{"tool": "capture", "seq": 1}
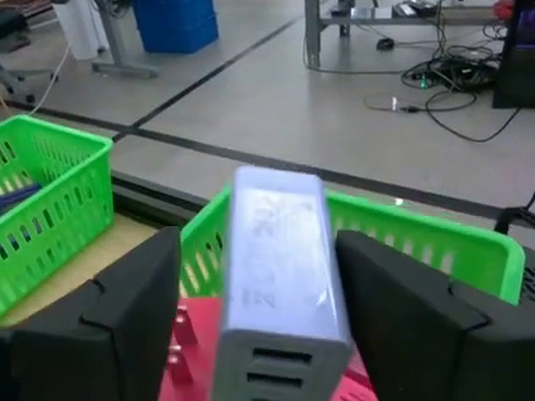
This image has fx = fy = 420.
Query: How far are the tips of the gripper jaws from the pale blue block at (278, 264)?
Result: From the fingertips, the distance to the pale blue block at (278, 264) comes to 2.3 centimetres.
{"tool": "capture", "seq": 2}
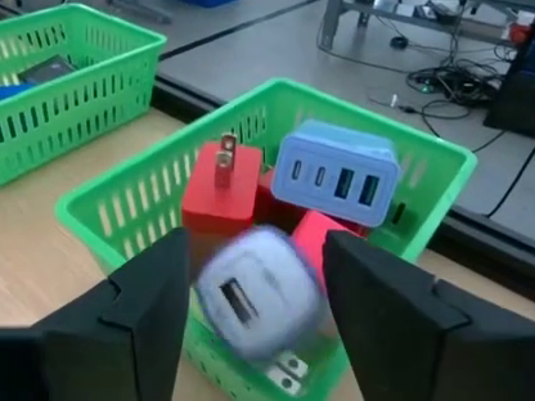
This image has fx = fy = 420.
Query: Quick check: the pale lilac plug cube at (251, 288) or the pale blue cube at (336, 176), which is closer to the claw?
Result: Of the pale blue cube at (336, 176) and the pale lilac plug cube at (251, 288), the fingertips are closer to the pale lilac plug cube.
